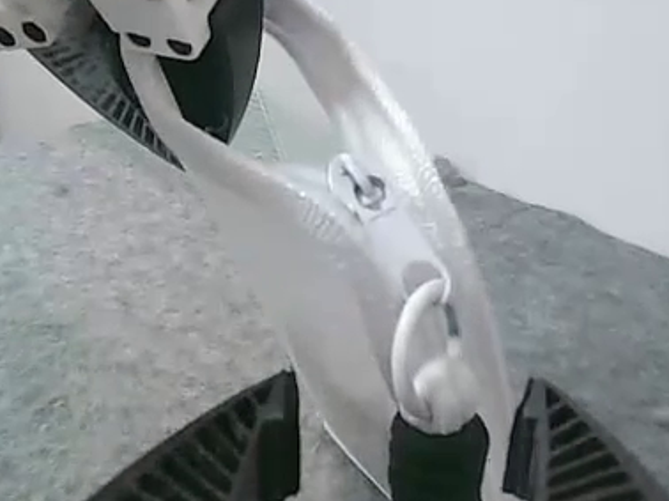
Prompt: If I'm looking through this camera, how far away is the black toggle near column 441, row 491? [inches]
Response: 5.8

Prompt: please estimate depth for pixel column 181, row 216
[inches]
Response: 18.0

Prompt: Between pixel column 503, row 59 and pixel column 595, row 289, which is nearer the lens?
Response: pixel column 595, row 289

Prompt: Now determine: pixel column 43, row 296 or pixel column 204, row 408, which is farther from the camera?
Response: pixel column 43, row 296

Prompt: What is the depth value of pixel column 577, row 333? [inches]
Response: 14.4

Prompt: From this vantage point, how far off is pixel column 638, row 312? [inches]
Response: 14.9

